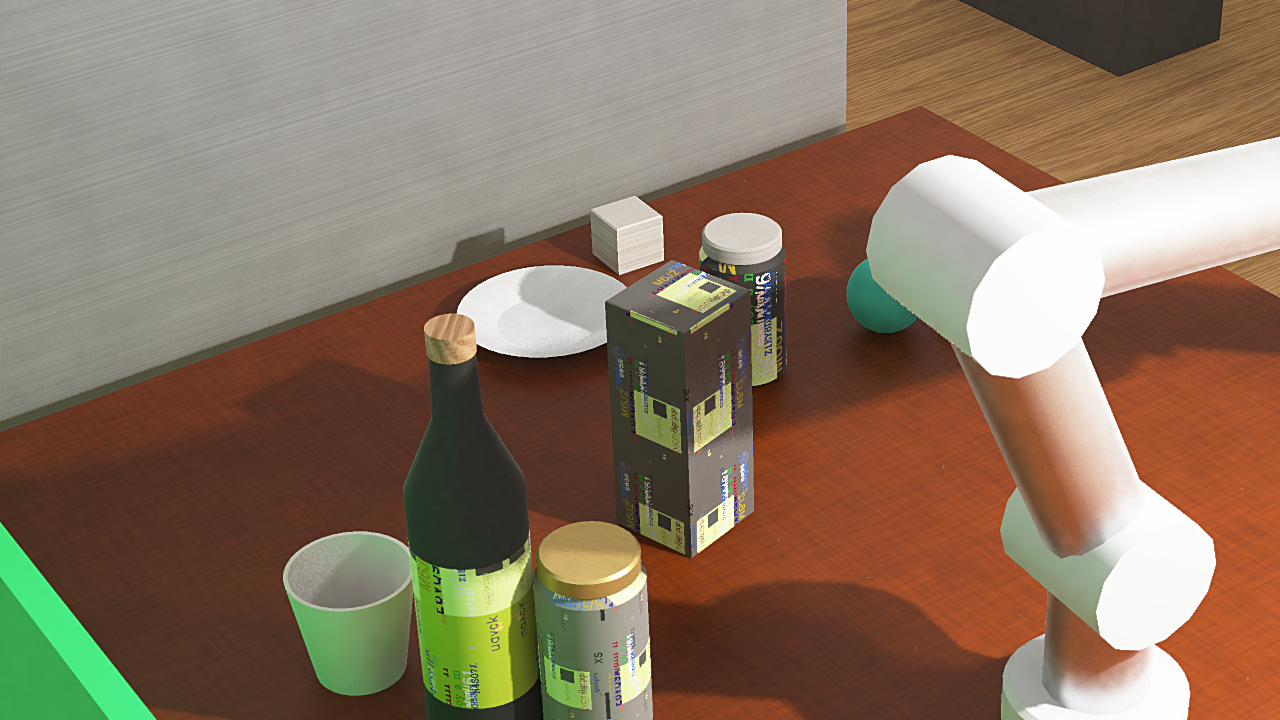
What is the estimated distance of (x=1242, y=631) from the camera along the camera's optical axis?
1626 millimetres

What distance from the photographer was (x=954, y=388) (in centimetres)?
189.6

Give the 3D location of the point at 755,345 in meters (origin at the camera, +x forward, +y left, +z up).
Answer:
(1.880, -0.090, 0.011)

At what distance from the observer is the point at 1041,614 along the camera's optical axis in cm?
165.0

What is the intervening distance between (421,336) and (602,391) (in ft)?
0.585

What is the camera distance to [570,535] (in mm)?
1510

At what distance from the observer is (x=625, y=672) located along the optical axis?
59.47 inches

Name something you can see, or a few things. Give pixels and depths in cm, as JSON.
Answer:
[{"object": "box", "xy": [681, 406], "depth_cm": 165.4}, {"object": "cube", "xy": [627, 235], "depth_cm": 205.2}]

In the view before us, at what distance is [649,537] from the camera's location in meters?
1.741

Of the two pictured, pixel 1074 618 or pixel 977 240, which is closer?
pixel 977 240

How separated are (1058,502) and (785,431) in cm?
47.1

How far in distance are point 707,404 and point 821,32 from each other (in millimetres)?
816

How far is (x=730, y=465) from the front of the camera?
5.640 feet

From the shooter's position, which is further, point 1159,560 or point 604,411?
point 604,411

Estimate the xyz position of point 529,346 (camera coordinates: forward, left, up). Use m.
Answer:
(1.967, 0.091, 0.011)

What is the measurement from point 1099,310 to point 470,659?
724mm

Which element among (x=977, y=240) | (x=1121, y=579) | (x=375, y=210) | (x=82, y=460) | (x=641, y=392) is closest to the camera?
(x=977, y=240)

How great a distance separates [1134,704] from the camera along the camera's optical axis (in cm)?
150.9
